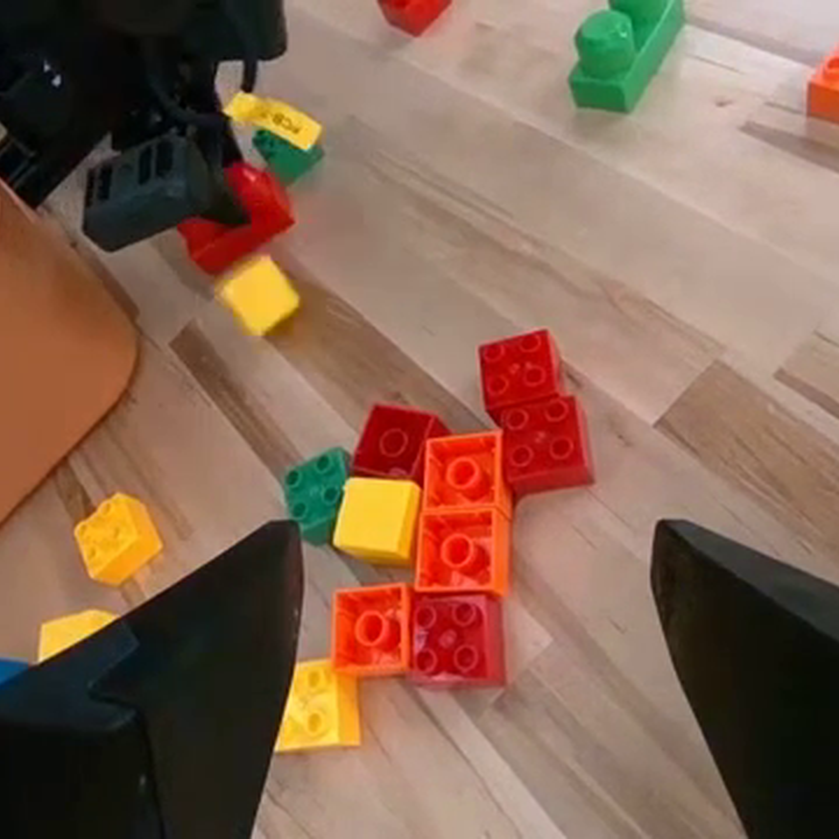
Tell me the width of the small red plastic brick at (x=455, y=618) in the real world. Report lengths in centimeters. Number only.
3.3

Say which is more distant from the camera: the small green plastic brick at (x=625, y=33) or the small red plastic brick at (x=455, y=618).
small green plastic brick

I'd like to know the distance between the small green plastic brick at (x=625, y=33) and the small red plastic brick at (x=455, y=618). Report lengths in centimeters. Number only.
27.7

